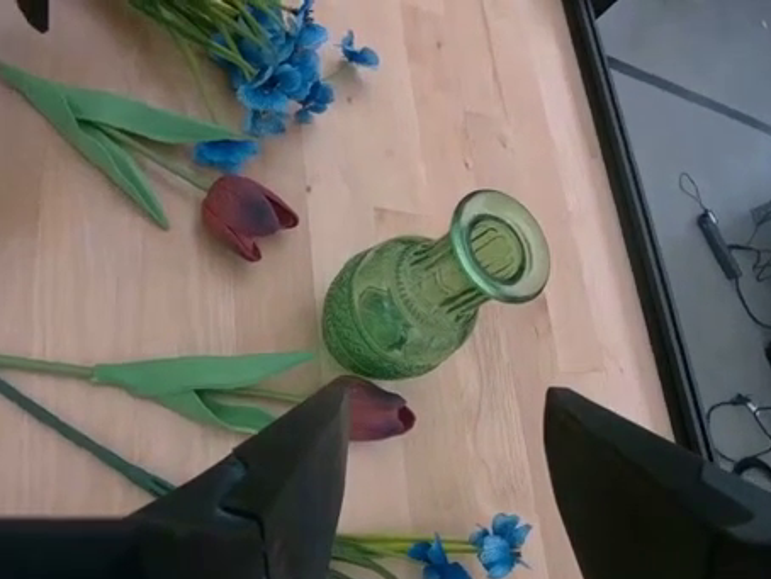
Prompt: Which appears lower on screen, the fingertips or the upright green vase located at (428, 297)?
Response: the fingertips

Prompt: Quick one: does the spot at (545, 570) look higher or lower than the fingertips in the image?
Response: lower

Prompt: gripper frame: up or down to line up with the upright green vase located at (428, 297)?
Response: down

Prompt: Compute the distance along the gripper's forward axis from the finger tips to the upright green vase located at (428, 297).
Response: about 144 millimetres

